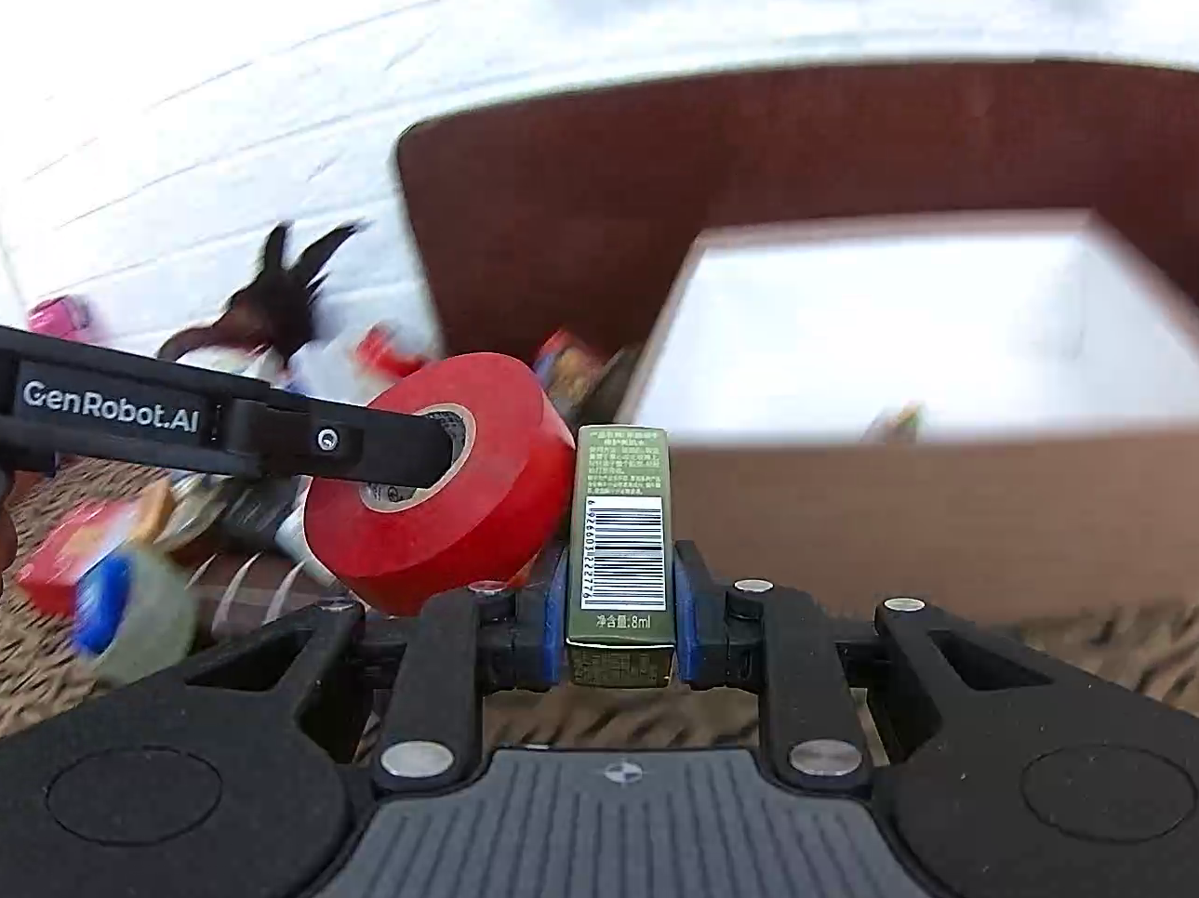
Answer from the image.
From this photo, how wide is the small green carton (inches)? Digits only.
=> 0.7
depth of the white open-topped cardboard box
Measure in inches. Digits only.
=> 9.3
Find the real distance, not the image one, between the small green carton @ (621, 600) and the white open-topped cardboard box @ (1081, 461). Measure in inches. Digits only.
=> 8.6
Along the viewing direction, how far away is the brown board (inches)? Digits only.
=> 20.5
